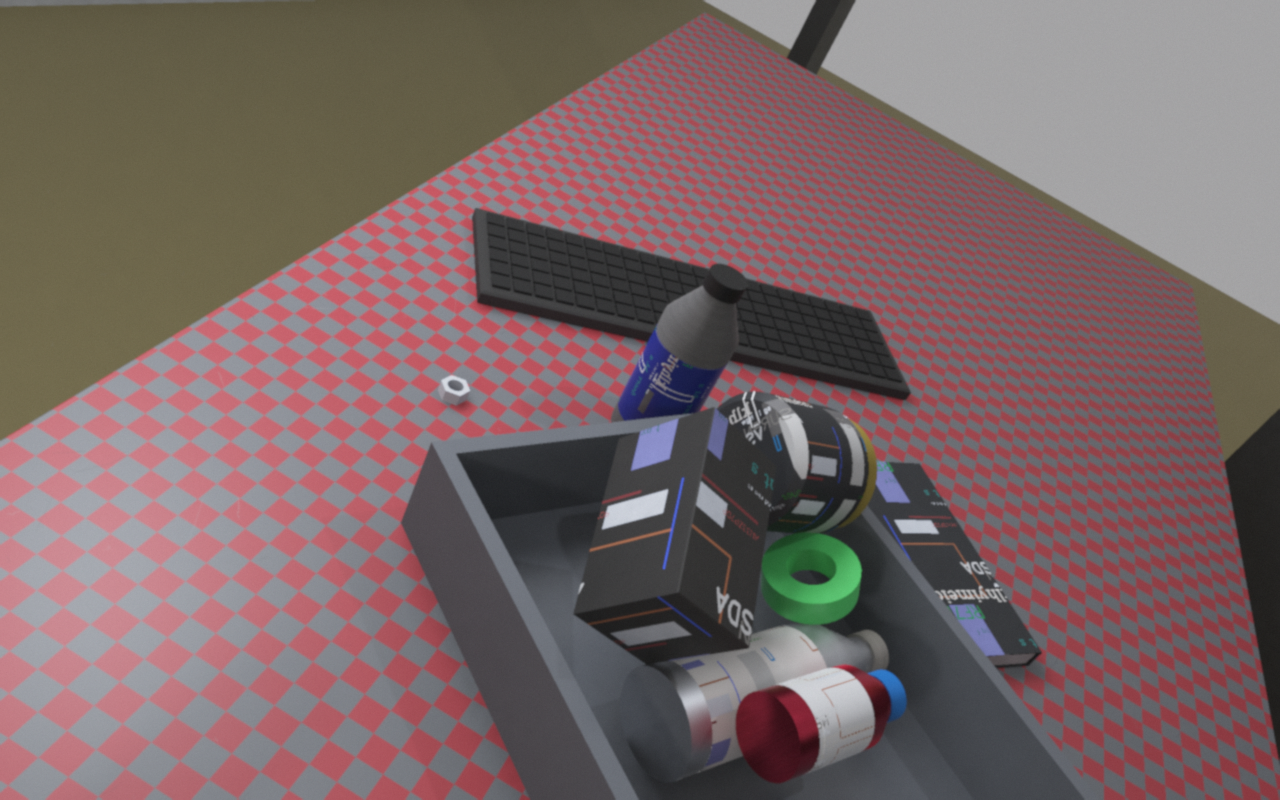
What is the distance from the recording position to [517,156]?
3.616 feet

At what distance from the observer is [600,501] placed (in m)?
0.762

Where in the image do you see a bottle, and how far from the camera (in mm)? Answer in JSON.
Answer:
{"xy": [710, 690], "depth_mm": 589}

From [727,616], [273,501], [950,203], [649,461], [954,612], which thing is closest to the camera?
[727,616]

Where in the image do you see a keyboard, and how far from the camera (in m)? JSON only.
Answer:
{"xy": [651, 281], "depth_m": 0.988}

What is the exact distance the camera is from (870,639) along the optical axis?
2.282 ft

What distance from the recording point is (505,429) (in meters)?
0.785

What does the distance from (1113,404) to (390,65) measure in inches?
100.06

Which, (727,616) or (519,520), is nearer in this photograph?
(727,616)

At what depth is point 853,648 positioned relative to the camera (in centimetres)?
67.4

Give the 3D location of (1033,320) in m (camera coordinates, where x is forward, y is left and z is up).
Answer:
(1.308, -0.486, 0.098)

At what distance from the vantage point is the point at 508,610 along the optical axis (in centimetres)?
57.7

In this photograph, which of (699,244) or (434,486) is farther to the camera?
(699,244)

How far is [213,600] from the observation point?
588mm

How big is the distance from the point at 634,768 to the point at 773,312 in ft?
1.757

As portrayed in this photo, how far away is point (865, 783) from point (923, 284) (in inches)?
28.74

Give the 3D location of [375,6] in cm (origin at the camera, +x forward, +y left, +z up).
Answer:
(342.9, 85.5, 127.3)

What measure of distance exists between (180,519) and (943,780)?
0.506 m

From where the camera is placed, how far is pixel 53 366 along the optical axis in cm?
184.2
